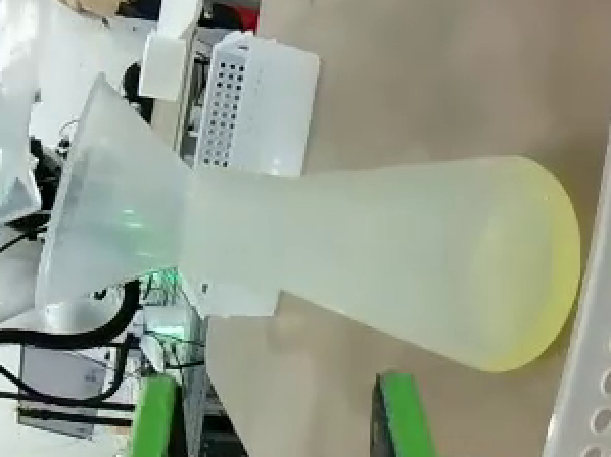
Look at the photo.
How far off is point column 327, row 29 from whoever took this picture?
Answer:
Roughly 27.8 in.
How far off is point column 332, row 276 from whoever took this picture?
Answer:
Roughly 12.1 in.
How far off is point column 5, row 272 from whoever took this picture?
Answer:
Roughly 31.1 in.
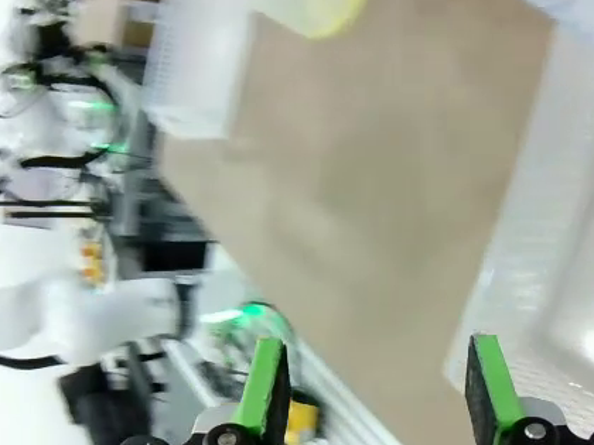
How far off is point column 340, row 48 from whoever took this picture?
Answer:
Roughly 21.3 in.
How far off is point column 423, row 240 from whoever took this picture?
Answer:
Roughly 17.5 in.
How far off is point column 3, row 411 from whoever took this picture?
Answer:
Roughly 112.5 in.
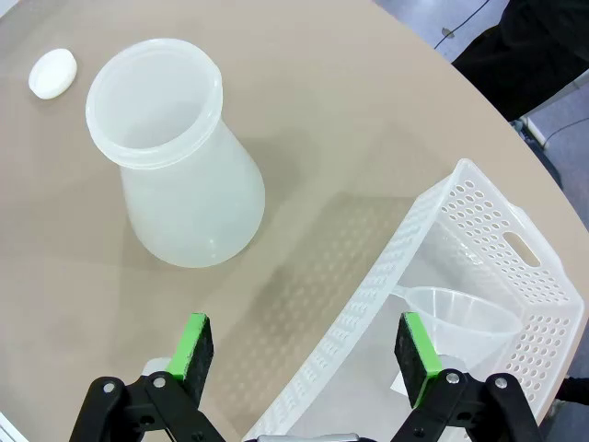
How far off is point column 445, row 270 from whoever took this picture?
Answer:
Roughly 11.5 in.
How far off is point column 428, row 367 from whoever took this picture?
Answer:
Roughly 3.8 in.
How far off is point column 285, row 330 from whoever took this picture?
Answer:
Roughly 10.2 in.
